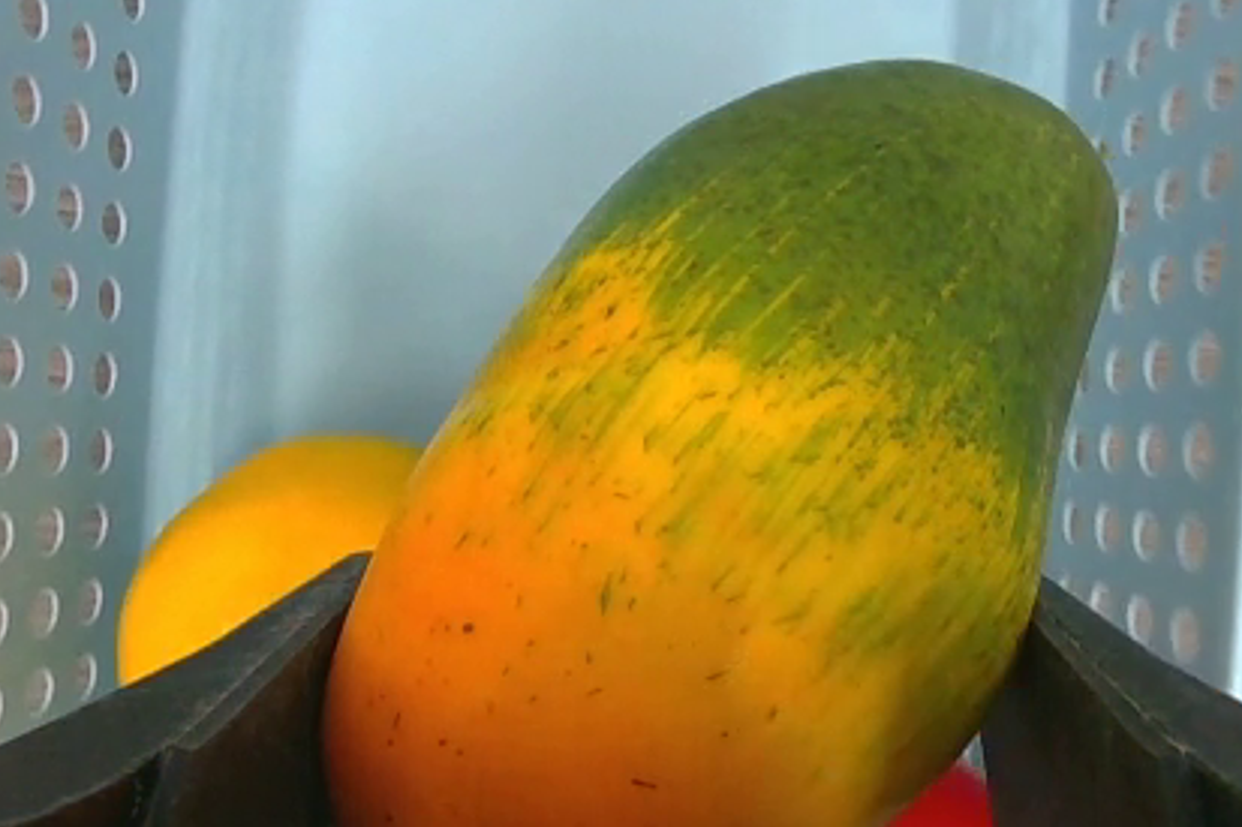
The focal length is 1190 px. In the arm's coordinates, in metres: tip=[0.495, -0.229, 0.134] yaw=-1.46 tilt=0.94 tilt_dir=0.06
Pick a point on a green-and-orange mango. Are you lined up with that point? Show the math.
Green-and-orange mango: pixel (738, 524)
Spot straight below the gripper: (675, 587)
Error right in the picture ≈ 0.002 m
Error up in the picture ≈ 0.008 m
Picture right, in the arm's axes = (cos(yaw), sin(yaw)) = (cos(-1.46), sin(-1.46)) = (0.111, -0.994)
Picture up, in the arm's axes = (-sin(yaw), cos(yaw)) = (0.994, 0.111)
Move = error right * picture right + error up * picture up = 0.002 * (0.111, -0.994) + 0.008 * (0.994, 0.111) = (0.008, -0.001) m
Target = tip + move = (0.495, -0.229) + (0.008, -0.001) = (0.503, -0.230) m
Length of the move = sqrt(0.008^2 + (-0.001)^2) = 0.008 m
Lined up (within 0.02 m)? 0.008 < 0.02, so yes
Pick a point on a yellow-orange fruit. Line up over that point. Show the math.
Yellow-orange fruit: pixel (242, 551)
Spot straight below the gripper: (675, 587)
Error right in the picture ≈ -0.069 m
Error up in the picture ≈ 0.003 m
Picture right, in the arm's axes = (cos(yaw), sin(yaw)) = (cos(-1.46), sin(-1.46)) = (0.111, -0.994)
Picture up, in the arm's axes = (-sin(yaw), cos(yaw)) = (0.994, 0.111)
Move = error right * picture right + error up * picture up = -0.069 * (0.111, -0.994) + 0.003 * (0.994, 0.111) = (-0.005, 0.069) m
Target = tip + move = (0.495, -0.229) + (-0.005, 0.069) = (0.490, -0.160) m
Length of the move = sqrt((-0.005)^2 + 0.069^2) = 0.069 m
Lined up to begin with (within 0.02 m)? 0.069 >= 0.02, so no
